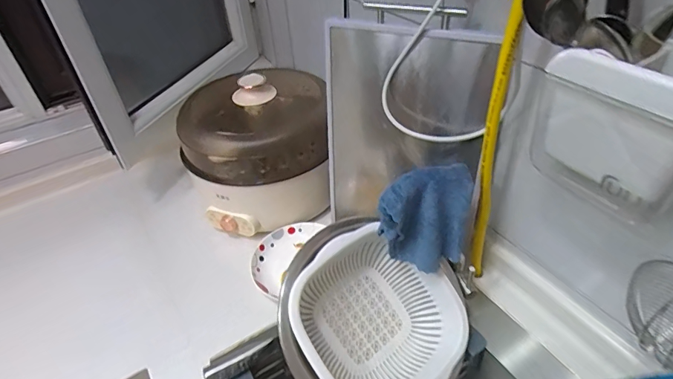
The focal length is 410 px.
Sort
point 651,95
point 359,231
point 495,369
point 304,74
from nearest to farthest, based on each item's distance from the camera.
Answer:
1. point 651,95
2. point 359,231
3. point 495,369
4. point 304,74

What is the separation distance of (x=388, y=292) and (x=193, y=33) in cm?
92.1

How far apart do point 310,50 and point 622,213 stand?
0.848 m

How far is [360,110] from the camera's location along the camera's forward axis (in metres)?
0.869

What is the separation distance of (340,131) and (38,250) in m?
0.850

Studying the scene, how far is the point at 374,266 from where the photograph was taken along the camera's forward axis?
0.701 meters

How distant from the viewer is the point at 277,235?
2.690ft

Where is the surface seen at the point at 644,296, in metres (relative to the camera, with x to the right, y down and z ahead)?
(0.352, 0.123, 0.472)

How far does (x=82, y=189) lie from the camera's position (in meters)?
1.027

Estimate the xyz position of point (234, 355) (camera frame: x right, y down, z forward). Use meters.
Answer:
(-0.155, 0.253, 0.629)

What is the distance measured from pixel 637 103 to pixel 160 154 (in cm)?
100.5

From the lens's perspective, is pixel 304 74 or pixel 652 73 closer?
pixel 652 73

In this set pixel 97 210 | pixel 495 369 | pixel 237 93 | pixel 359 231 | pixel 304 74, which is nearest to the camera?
pixel 359 231

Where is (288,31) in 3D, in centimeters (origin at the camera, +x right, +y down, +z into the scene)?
(-12.5, -41.3, 108.0)

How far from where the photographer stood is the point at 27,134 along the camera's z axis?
105.3cm

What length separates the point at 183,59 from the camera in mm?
1221

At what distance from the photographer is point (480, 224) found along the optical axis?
0.668m

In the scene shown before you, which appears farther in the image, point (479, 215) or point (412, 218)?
point (479, 215)

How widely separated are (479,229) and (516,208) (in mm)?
70

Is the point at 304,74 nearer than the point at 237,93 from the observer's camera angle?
No

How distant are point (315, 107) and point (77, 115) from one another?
0.680 metres

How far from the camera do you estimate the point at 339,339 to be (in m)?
0.653

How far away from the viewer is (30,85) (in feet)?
4.330
